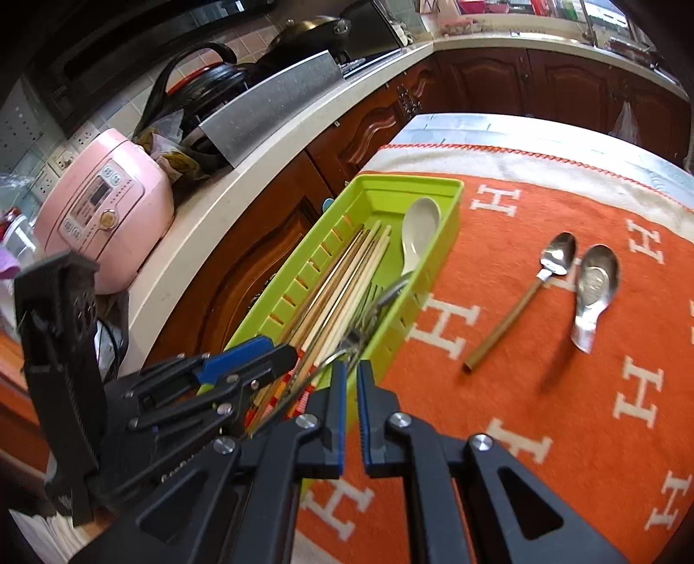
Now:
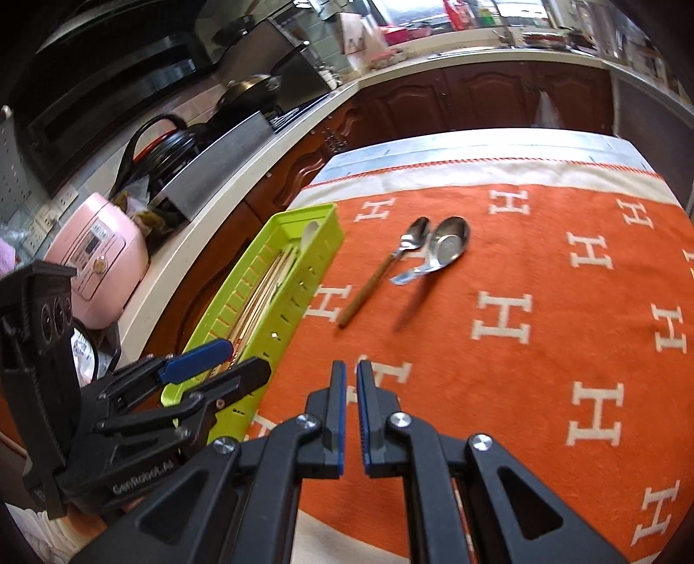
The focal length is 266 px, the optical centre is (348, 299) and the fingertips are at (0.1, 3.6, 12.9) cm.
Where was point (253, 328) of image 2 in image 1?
[325, 338]
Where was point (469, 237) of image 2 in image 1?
[619, 279]
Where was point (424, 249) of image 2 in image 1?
[570, 278]
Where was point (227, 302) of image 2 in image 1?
[286, 293]
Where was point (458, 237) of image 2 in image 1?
[605, 274]
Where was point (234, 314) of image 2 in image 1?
[293, 310]
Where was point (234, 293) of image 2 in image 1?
[296, 281]
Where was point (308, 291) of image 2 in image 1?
[419, 304]
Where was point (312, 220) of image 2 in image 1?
[421, 195]
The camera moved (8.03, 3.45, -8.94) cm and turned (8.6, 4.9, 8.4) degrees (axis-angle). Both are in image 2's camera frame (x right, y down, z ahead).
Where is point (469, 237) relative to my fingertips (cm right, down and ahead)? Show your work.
Same point in image 1: (619, 279)
Lens distortion: too large to triangulate
Estimated depth ≈ 23.4 cm
Right of the camera ≈ 11.8 cm
Down from the camera ≈ -5.9 cm
From the fingertips = (right, down, depth) - fingertips = (11.8, -5.9, 23.4) - (0.1, 3.6, 12.9) = (11.7, -9.5, 10.5) cm
Between the fingers? no
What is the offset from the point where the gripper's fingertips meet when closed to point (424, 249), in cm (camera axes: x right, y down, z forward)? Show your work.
Same point in image 1: (570, 278)
Lens distortion: too large to triangulate
Estimated depth ≈ 26.1 cm
Right of the camera ≈ 7.8 cm
Down from the camera ≈ -5.1 cm
From the fingertips = (right, down, depth) - fingertips = (7.8, -5.1, 26.1) - (0.1, 3.6, 12.9) = (7.7, -8.7, 13.2) cm
Between the fingers? no
